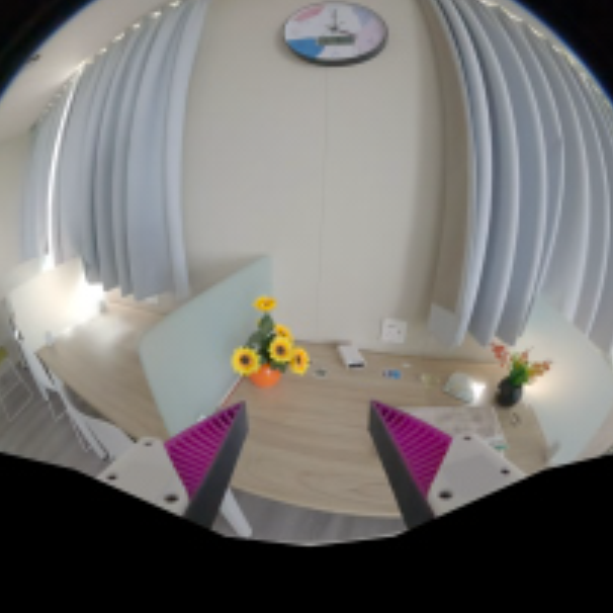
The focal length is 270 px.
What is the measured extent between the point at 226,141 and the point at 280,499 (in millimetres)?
1046

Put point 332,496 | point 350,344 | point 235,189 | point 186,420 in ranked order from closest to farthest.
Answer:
1. point 332,496
2. point 186,420
3. point 235,189
4. point 350,344

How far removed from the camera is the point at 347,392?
0.751 metres

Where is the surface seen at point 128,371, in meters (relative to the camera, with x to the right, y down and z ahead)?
(-0.625, 0.229, 0.759)

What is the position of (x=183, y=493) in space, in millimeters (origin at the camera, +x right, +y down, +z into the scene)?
(-41, 62, 64)

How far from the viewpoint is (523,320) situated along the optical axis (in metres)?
0.652

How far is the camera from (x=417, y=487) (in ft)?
0.232

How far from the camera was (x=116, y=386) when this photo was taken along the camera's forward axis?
2.220 ft

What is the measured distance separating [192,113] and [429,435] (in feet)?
3.674

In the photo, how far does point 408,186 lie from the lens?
0.708m

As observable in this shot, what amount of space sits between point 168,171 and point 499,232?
1.071 meters

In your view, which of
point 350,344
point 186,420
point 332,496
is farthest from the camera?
point 350,344

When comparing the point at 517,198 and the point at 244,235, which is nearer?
the point at 517,198

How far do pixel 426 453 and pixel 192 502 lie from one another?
9.3 cm

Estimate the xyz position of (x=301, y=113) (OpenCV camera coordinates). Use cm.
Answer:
(-1.7, -61.1, 67.9)

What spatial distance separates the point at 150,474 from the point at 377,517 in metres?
0.542

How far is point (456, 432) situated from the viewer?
0.561 metres

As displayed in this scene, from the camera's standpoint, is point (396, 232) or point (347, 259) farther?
point (347, 259)

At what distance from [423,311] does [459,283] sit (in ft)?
0.733

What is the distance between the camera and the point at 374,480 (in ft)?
1.554

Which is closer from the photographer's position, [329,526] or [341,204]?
[341,204]

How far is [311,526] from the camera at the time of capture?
978 millimetres

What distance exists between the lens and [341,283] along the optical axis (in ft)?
2.911
